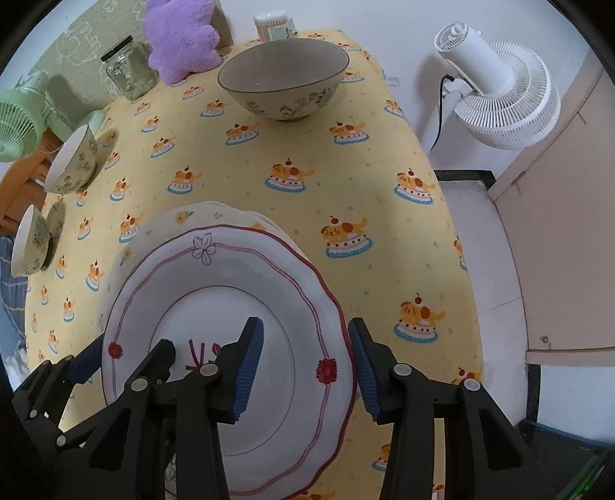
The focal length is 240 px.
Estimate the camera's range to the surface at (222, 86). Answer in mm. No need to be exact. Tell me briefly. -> Around 172 mm.
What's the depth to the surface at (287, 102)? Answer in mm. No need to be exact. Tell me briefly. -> Depth: 176 mm.
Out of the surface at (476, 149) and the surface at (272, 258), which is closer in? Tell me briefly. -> Looks like the surface at (272, 258).
